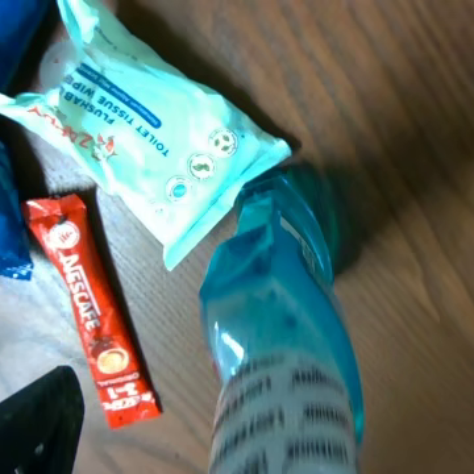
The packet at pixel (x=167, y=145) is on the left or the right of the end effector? I'm going with left.
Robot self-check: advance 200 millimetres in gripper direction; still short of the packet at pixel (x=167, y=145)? no
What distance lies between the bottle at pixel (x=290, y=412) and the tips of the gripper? 1.3 centimetres.
